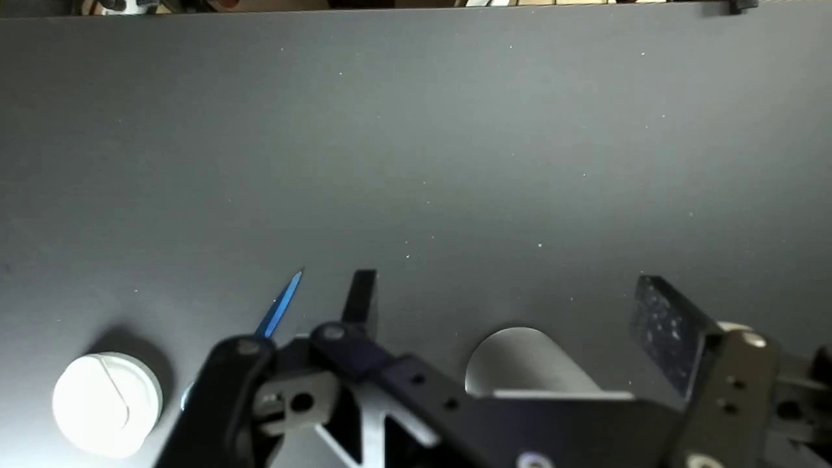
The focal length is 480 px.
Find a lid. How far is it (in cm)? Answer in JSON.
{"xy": [108, 404], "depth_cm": 40.9}
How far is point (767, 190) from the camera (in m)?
0.446
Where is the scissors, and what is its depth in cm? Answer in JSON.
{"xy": [280, 308], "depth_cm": 42.3}
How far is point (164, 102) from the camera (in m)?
0.401
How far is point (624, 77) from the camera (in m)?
0.426
